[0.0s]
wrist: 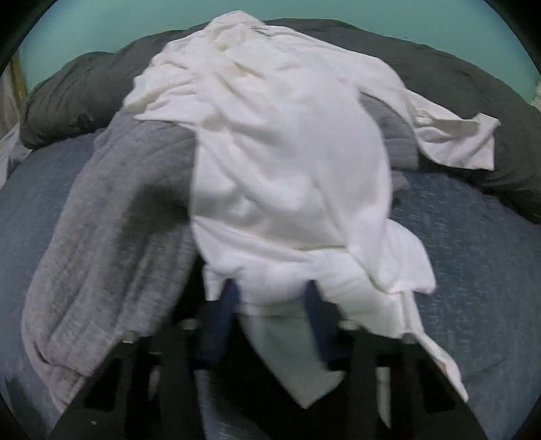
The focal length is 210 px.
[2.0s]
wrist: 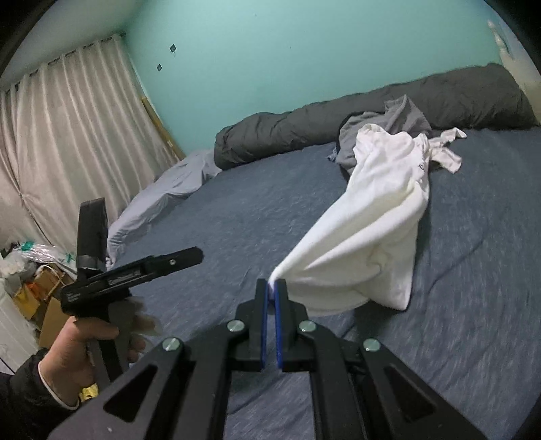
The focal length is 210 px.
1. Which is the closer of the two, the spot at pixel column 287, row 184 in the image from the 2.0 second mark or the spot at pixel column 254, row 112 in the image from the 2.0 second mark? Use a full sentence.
Comparing the spot at pixel column 287, row 184 in the image from the 2.0 second mark and the spot at pixel column 254, row 112 in the image from the 2.0 second mark, the smaller distance from the camera belongs to the spot at pixel column 287, row 184 in the image from the 2.0 second mark.
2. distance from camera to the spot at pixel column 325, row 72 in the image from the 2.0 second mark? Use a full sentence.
The spot at pixel column 325, row 72 in the image from the 2.0 second mark appears at a camera distance of 88.0 cm.
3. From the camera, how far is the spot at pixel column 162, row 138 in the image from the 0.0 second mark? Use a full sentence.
The distance from the camera to the spot at pixel column 162, row 138 in the image from the 0.0 second mark is 9.5 cm.
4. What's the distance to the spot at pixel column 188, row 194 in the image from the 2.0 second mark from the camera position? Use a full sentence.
The camera is separated from the spot at pixel column 188, row 194 in the image from the 2.0 second mark by 114.5 cm.
